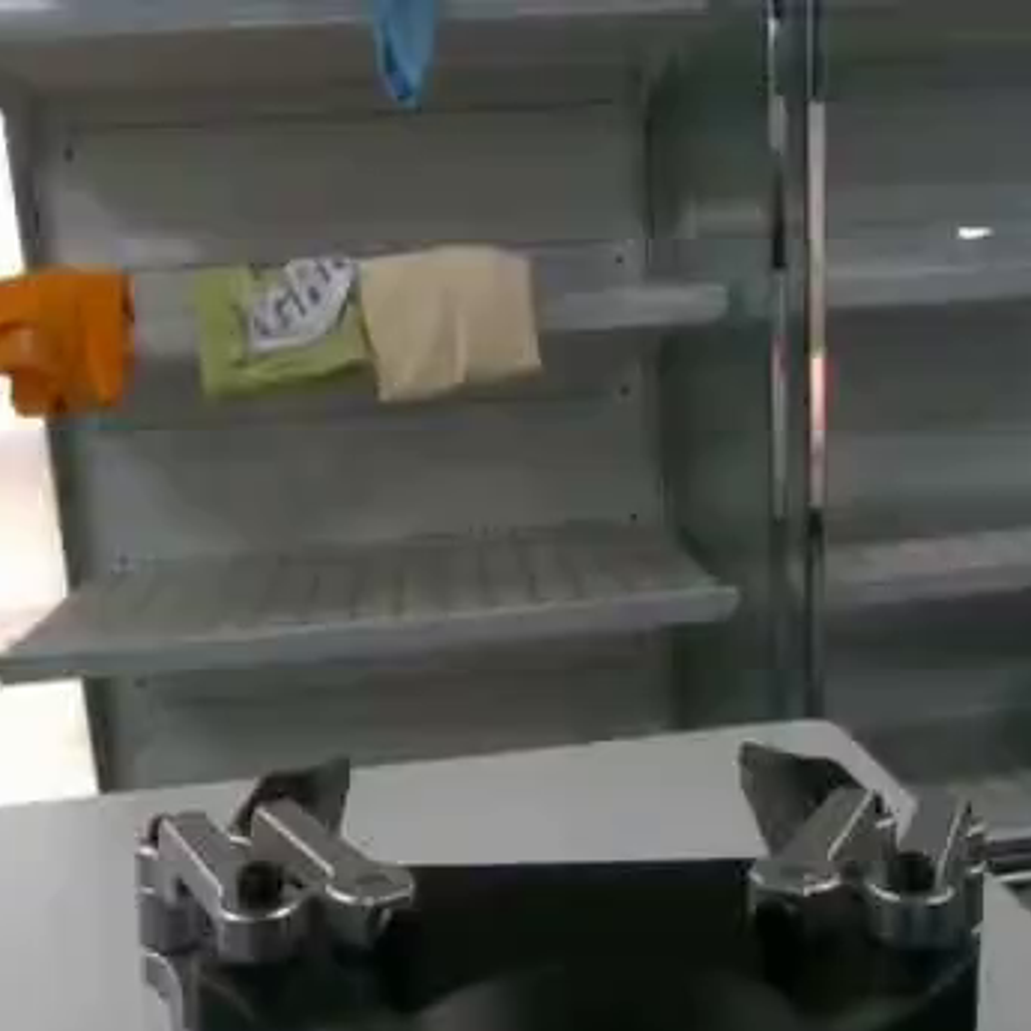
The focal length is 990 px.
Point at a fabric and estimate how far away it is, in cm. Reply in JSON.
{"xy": [446, 297], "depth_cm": 112.1}
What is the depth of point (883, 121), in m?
1.499
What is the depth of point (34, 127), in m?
1.408
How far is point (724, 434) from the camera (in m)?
1.251
